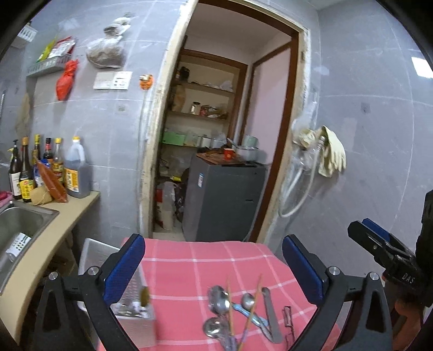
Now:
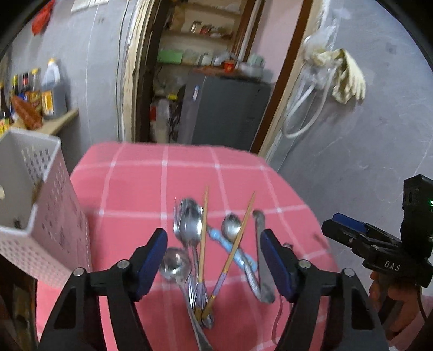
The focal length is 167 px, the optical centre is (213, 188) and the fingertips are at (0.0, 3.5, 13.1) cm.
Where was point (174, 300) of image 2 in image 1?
[216, 349]
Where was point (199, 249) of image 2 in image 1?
[228, 316]
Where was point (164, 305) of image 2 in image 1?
out of view
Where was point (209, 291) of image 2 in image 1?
[239, 341]
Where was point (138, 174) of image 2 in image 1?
[177, 269]
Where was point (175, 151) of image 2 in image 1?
[199, 249]
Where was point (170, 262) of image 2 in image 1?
[211, 326]
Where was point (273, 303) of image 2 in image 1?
[281, 343]
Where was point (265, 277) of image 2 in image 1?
[275, 327]
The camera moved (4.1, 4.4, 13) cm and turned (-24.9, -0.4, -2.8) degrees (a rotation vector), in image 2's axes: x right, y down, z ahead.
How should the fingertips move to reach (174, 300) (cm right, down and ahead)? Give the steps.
Same point in image 1: (216, 349)
Lens distortion: too large to triangulate
Estimated depth ≈ 15.8 cm
Right of the camera ≈ -4.6 cm
Down from the camera ≈ 13.1 cm
Offset = (right, down, depth) − fingertips = (-4.6, 13.1, 15.8) − (0.0, 3.5, 13.1) = (-4.6, 9.6, 2.7) cm
Between the fingers? no
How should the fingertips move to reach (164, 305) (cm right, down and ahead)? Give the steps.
Same point in image 1: out of view, so can't triangulate
Estimated depth ≈ 15.0 cm
Right of the camera ≈ -5.7 cm
Down from the camera ≈ 13.5 cm
Offset = (right, down, depth) − fingertips = (-5.7, 13.5, 15.0) − (0.0, 3.5, 13.1) = (-5.7, 10.0, 1.9) cm
Between the fingers? no
